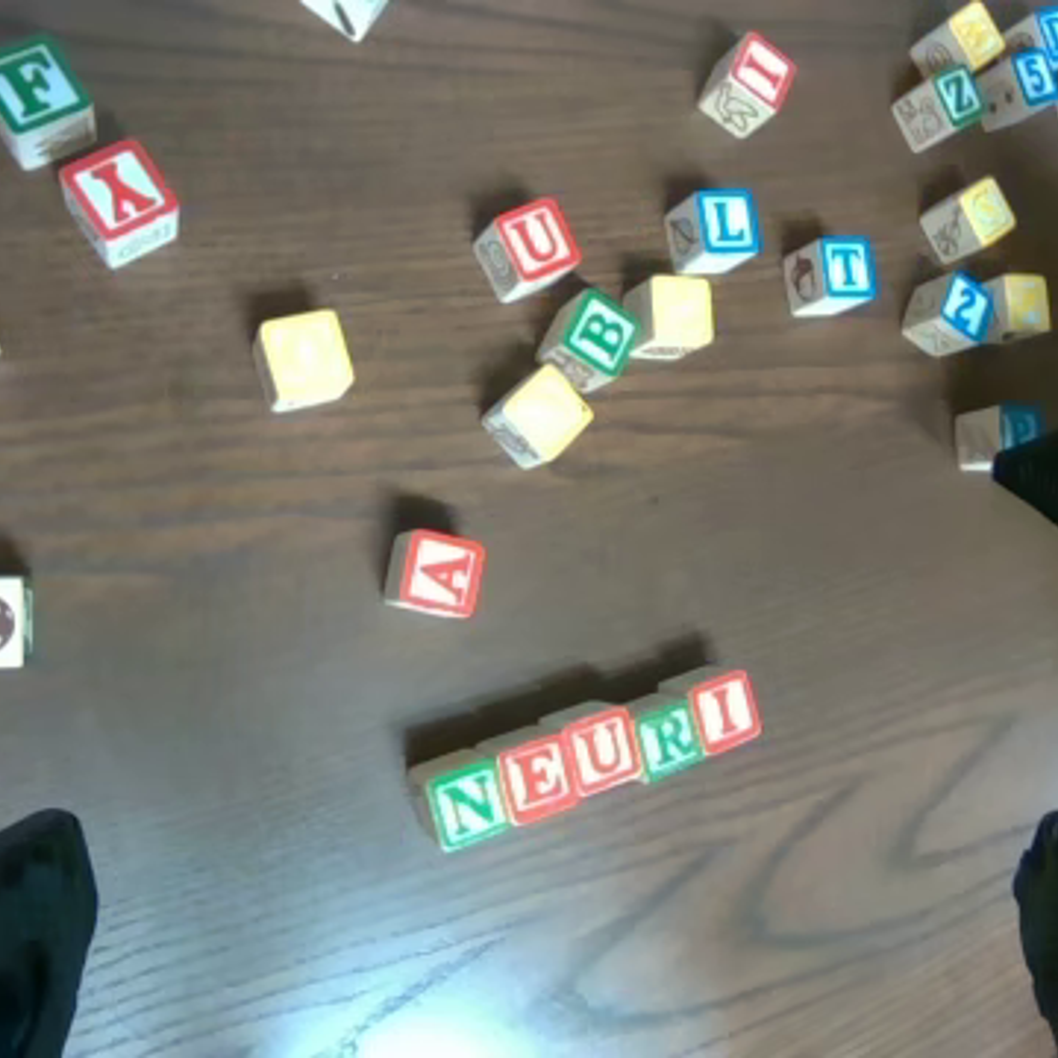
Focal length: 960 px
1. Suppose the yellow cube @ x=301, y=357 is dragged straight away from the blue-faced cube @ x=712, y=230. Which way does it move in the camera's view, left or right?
left
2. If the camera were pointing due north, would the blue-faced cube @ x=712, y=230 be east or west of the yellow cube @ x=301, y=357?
east
